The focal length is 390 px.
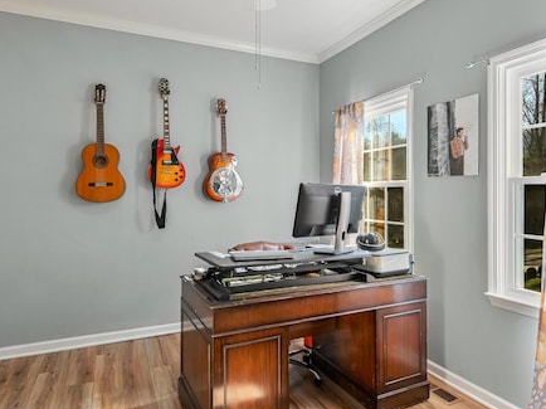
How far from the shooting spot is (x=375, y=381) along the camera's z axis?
7.48 ft

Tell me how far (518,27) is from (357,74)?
1.58 meters

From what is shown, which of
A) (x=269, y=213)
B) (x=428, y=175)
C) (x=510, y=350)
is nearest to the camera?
(x=510, y=350)

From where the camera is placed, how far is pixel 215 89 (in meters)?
3.77

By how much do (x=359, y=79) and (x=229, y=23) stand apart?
4.18 feet

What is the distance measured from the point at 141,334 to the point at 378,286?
7.59 feet

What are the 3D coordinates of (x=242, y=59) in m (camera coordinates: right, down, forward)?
(-0.31, -1.47, 3.88)

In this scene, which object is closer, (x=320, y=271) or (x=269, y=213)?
(x=320, y=271)

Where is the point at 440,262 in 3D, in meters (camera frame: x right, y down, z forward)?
(1.17, 0.40, 2.71)

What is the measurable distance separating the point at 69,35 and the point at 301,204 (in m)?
2.55

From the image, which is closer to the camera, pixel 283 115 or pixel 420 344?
pixel 420 344

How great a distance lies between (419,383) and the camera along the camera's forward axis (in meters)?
2.42

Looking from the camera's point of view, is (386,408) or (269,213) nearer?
(386,408)

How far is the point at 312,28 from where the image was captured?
3476mm

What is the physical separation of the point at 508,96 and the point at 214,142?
2.49m

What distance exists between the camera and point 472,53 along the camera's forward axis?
7.79 feet

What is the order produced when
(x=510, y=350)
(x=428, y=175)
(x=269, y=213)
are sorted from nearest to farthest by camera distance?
(x=510, y=350), (x=428, y=175), (x=269, y=213)

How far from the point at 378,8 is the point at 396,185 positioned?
1448 mm

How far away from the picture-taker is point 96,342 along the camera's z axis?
11.2 feet

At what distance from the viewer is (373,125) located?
3551 millimetres

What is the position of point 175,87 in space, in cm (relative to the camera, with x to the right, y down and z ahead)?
(-91, -110, 361)

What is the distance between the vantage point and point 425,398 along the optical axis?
2.44 m

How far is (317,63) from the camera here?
422 centimetres
